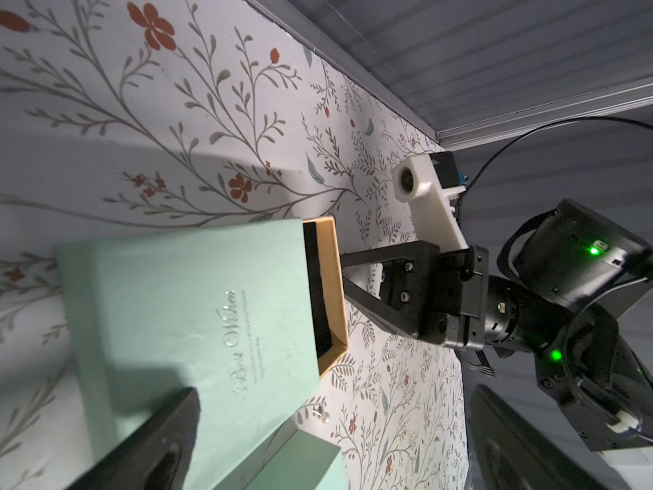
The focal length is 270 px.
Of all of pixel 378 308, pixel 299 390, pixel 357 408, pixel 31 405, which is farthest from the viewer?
pixel 357 408

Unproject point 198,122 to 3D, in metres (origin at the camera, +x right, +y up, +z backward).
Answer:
(-0.065, 0.059, -0.142)

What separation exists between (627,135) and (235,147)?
27.00 inches

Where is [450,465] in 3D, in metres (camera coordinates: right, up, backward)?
(0.238, -0.396, -0.522)

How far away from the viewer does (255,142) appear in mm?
172

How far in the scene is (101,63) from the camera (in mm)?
110

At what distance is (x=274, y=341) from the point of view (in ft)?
0.421

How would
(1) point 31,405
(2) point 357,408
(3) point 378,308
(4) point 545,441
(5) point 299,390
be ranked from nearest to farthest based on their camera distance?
(4) point 545,441
(1) point 31,405
(5) point 299,390
(3) point 378,308
(2) point 357,408

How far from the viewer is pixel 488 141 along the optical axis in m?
0.608

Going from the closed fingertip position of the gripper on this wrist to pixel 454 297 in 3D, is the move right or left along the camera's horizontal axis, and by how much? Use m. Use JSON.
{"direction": "right", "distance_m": 0.082}

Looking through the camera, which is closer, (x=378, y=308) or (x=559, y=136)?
(x=378, y=308)

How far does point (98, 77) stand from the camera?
0.359 ft

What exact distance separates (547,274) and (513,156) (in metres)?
0.500

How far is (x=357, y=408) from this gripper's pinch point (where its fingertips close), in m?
0.189

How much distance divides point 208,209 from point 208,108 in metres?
0.051

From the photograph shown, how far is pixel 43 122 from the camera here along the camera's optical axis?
96mm

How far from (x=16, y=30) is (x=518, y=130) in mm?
706

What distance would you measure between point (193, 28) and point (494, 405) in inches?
7.83

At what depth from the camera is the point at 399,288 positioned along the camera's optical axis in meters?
0.203

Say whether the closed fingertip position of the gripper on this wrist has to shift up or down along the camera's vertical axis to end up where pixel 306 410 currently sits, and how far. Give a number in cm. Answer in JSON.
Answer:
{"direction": "down", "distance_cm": 6.2}

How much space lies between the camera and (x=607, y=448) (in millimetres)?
188

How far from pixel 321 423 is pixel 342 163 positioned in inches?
8.06

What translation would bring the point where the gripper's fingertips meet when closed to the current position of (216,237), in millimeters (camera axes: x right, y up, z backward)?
(-45, 53, -13)

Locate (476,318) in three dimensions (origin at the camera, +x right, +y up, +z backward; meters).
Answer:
(0.096, -0.044, -0.173)

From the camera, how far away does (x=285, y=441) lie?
181mm

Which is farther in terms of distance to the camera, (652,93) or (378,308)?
(652,93)

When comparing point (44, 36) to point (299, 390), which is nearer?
point (44, 36)
